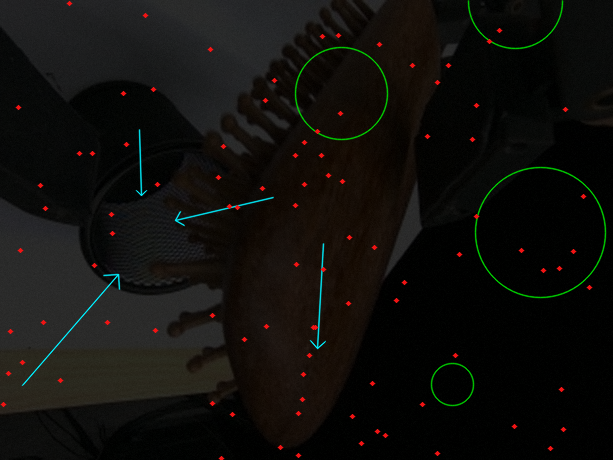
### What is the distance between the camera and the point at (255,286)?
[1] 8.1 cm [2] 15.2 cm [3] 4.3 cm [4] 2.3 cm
[1]

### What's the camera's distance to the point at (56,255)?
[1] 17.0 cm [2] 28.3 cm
[2]

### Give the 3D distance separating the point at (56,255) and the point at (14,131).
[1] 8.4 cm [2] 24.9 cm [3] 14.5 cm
[2]

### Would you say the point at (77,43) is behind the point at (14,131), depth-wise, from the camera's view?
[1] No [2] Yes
[2]

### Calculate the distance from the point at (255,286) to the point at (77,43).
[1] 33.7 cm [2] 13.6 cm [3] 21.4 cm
[3]

